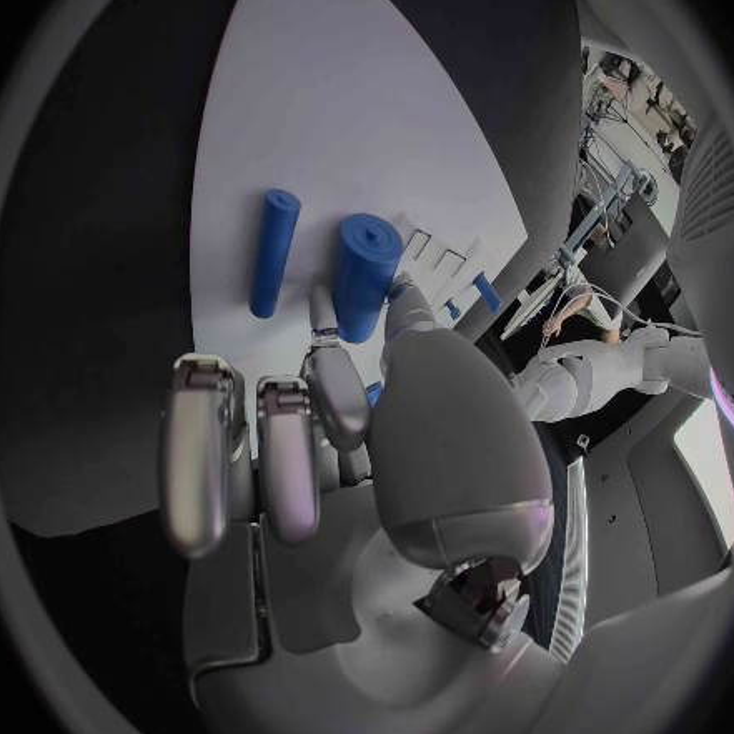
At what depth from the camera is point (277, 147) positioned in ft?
0.207

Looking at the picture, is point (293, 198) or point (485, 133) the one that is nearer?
point (293, 198)

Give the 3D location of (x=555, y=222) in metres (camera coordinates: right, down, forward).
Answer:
(0.375, -0.227, 0.308)

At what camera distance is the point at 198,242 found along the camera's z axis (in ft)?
0.231

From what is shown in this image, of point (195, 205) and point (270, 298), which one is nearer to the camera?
point (195, 205)

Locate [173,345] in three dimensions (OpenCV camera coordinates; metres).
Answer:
(-0.109, -0.008, 0.098)

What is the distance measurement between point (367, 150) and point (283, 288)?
7.3cm

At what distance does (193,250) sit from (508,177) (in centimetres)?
23.5

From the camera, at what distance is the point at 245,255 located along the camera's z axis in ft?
0.292

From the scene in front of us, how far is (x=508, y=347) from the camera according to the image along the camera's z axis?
2.320m

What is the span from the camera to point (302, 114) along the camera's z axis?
2.30 inches

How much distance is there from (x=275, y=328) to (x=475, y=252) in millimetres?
205

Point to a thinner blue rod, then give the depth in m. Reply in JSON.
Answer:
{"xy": [273, 253], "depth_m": 0.081}

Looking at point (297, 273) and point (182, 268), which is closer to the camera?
point (182, 268)

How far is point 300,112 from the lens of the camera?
0.189 ft

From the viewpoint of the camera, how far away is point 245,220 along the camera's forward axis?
77 mm

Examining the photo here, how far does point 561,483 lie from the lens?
187.1 centimetres

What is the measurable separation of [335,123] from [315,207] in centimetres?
3.2
